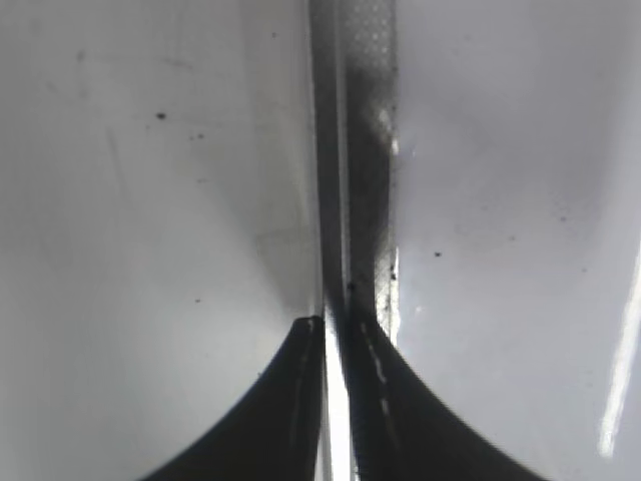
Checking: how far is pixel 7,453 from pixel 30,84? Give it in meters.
About 0.098 m.
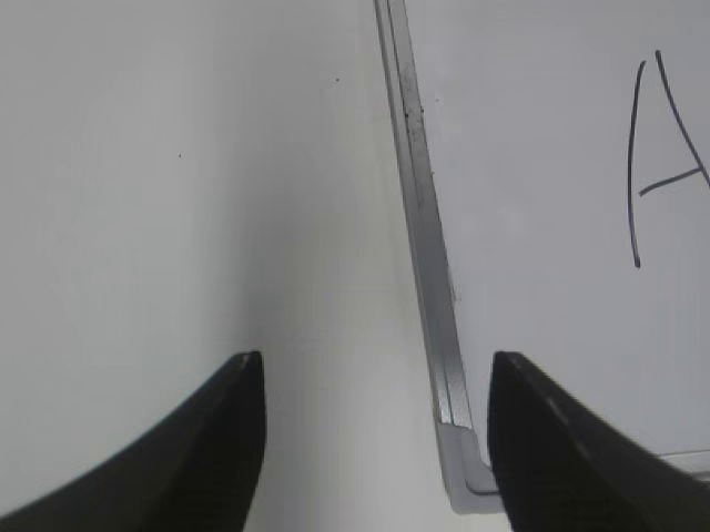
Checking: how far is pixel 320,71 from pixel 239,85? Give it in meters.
About 0.054 m.
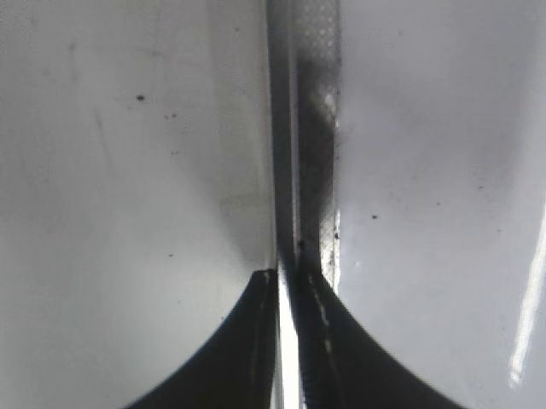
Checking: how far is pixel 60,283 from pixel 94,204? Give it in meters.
About 0.027 m.
